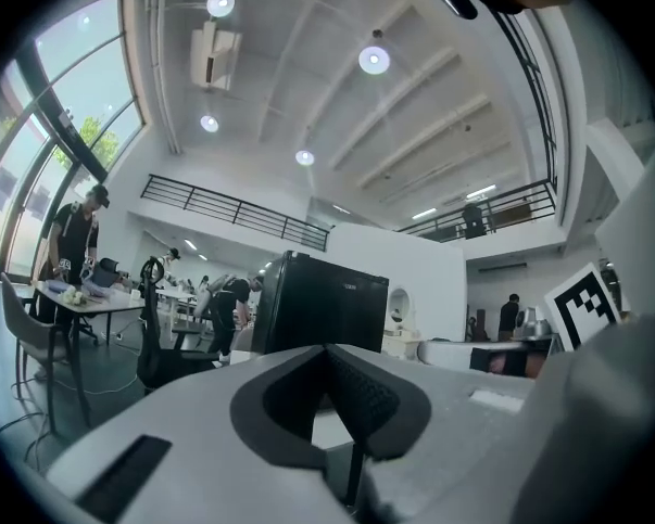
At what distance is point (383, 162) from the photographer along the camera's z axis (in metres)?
4.878

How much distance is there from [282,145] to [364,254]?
455.1 centimetres

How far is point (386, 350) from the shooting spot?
2.162 metres

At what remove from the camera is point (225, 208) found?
4.077 meters

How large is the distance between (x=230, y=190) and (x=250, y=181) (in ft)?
2.188

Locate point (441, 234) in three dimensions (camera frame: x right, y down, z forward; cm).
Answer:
(290.9, -69.3, 368.2)

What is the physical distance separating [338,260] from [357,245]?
0.768m

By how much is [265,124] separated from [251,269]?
16.198 feet

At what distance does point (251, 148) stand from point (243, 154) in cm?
38.2

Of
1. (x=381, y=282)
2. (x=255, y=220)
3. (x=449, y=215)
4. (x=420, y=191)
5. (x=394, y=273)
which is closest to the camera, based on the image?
(x=381, y=282)

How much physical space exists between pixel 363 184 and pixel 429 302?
516.2 cm

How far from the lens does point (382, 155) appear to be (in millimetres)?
4724

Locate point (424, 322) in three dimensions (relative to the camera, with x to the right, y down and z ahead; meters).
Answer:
(1.431, 0.902, 2.151)

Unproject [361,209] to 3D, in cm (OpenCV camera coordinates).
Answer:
(132.0, -204.8, 620.1)

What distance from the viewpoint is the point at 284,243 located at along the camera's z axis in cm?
487.3

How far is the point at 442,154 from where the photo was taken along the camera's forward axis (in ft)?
13.112

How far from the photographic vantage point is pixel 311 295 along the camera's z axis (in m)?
0.456

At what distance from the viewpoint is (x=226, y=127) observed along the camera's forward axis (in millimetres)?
3848

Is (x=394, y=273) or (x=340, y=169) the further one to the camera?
(x=340, y=169)

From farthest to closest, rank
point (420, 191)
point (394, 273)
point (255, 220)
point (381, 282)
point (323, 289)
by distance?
point (420, 191) → point (255, 220) → point (394, 273) → point (381, 282) → point (323, 289)

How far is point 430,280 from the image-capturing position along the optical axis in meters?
2.241

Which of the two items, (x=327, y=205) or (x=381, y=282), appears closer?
(x=381, y=282)
